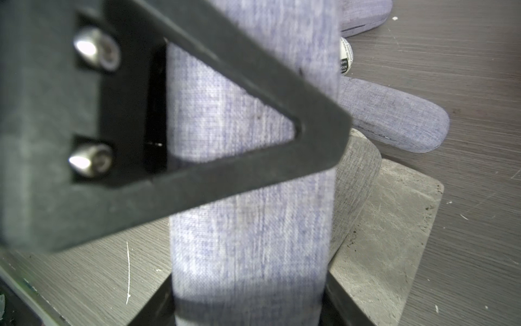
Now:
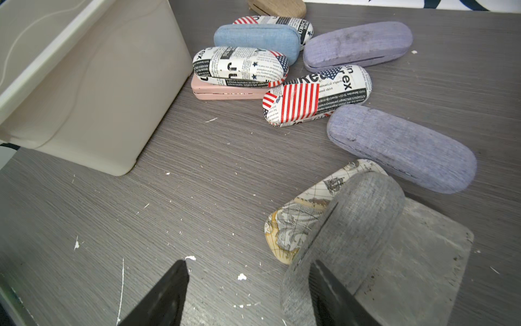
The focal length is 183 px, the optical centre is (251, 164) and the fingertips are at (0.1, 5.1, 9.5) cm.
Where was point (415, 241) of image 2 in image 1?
[392, 196]
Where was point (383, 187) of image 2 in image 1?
[360, 149]
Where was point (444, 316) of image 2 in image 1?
[416, 258]
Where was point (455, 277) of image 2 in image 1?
[426, 224]
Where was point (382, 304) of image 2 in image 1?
[363, 254]
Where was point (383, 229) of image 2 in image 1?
[361, 187]
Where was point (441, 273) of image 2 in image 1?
[415, 222]
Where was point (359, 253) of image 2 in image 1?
[340, 211]
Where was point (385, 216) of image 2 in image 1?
[363, 175]
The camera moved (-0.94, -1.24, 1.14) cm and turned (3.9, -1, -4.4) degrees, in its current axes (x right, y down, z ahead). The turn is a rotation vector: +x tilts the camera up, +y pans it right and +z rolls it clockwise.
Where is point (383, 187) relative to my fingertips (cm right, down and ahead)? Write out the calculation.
Match in image 1: (360, 149)
Lens distortion: small, but non-square pixels can throw off triangulation
Depth by eye ≈ 16.4 cm
Right of the camera ≈ 12.0 cm
Down from the camera ≈ 1.9 cm
Offset = (right, down, depth) − fingertips = (12.0, 1.9, 16.4) − (0.1, 5.1, 9.5) = (11.9, -3.2, 6.9) cm
Between the fingers? no
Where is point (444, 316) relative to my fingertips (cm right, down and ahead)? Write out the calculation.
Match in image 1: (416, 258)
Lens distortion: small, but non-square pixels can throw off triangulation
Depth by eye ≈ 14.9 cm
Right of the camera ≈ 15.9 cm
Down from the camera ≈ 11.5 cm
Offset = (right, down, depth) − fingertips = (15.9, 11.5, 14.9) − (0.1, 5.1, 9.5) = (15.8, 6.4, 5.4) cm
Between the fingers? no
